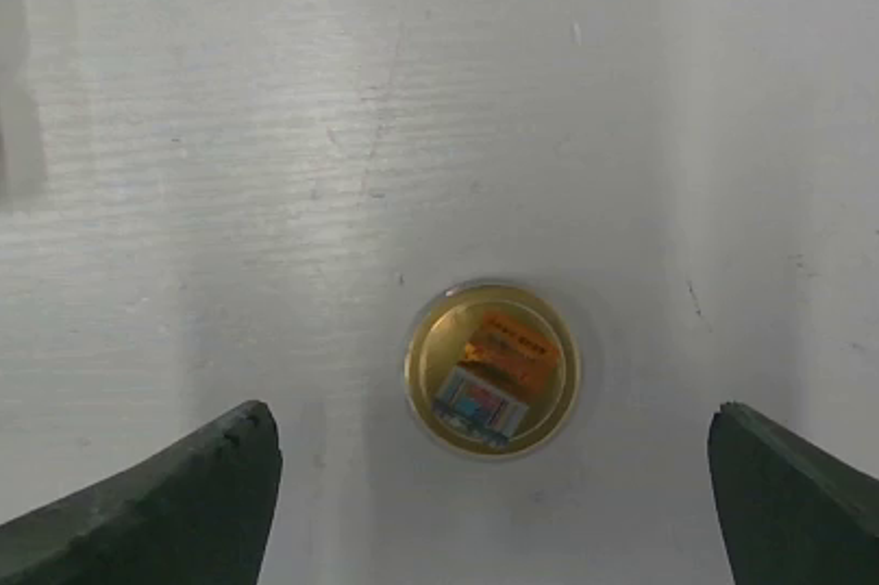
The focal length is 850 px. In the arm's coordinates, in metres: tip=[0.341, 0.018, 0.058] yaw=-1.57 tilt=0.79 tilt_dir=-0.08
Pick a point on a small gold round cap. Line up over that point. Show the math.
Small gold round cap: pixel (490, 368)
Spot straight below the gripper: (486, 394)
Gap right in the image: about 0.001 m
Gap up in the image: about 0.006 m
Image right, in the arm's axes = (cos(yaw), sin(yaw)) = (cos(-1.57), sin(-1.57)) = (0.001, -1.000)
Image up, in the arm's axes = (-sin(yaw), cos(yaw)) = (1.000, 0.001)
Move = gap right * image right + gap up * image up = 0.001 * (0.001, -1.000) + 0.006 * (1.000, 0.001) = (0.006, -0.001) m
New position = tip + move = (0.341, 0.018) + (0.006, -0.001) = (0.347, 0.017) m
Length of the move = sqrt(0.006^2 + (-0.001)^2) = 0.006 m
Lined up to begin with (within 0.02 m)? 0.006 < 0.02, so yes
